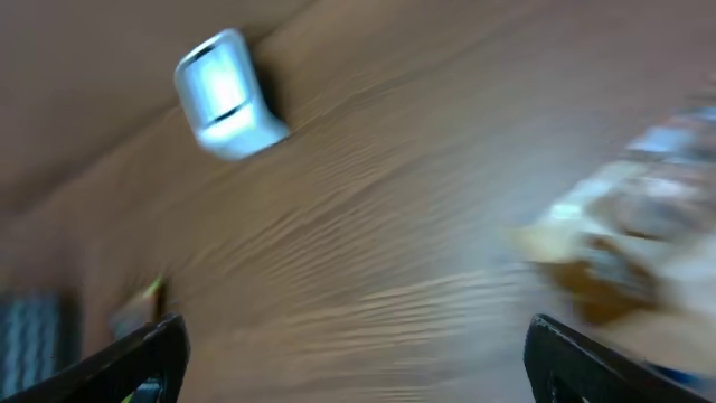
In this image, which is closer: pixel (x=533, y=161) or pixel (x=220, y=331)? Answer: pixel (x=533, y=161)
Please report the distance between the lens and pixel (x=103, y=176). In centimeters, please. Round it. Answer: roughly 68 centimetres
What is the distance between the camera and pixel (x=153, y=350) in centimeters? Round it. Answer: roughly 8 centimetres
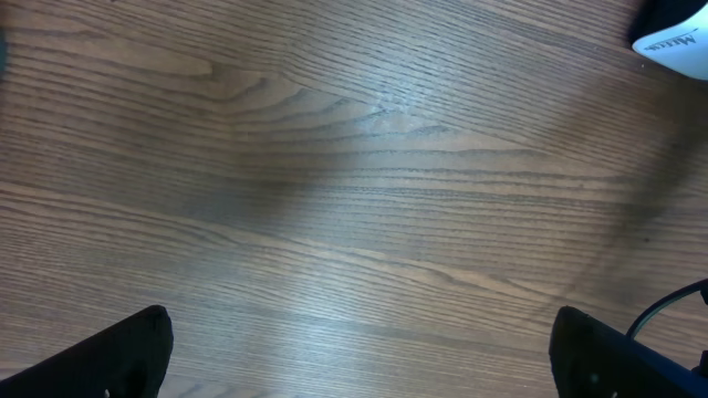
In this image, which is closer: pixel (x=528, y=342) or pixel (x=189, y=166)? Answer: pixel (x=189, y=166)
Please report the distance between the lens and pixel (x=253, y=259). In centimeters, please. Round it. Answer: roughly 31 centimetres
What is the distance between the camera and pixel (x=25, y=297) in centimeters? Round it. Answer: roughly 30 centimetres
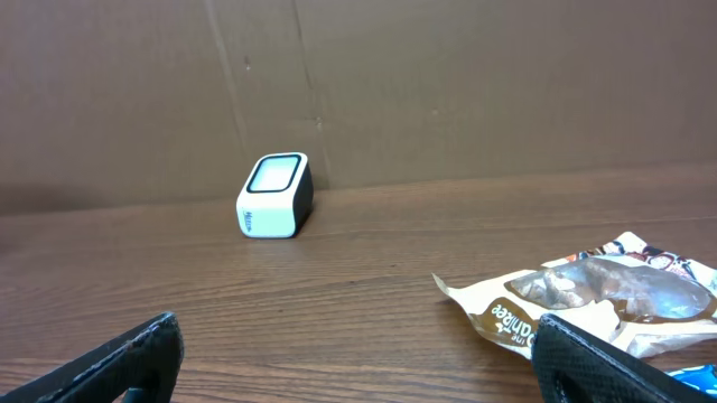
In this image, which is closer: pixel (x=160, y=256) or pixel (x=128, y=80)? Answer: pixel (x=160, y=256)
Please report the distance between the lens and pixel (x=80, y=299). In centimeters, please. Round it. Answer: roughly 46 centimetres
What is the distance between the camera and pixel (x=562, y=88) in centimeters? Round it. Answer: roughly 53 centimetres
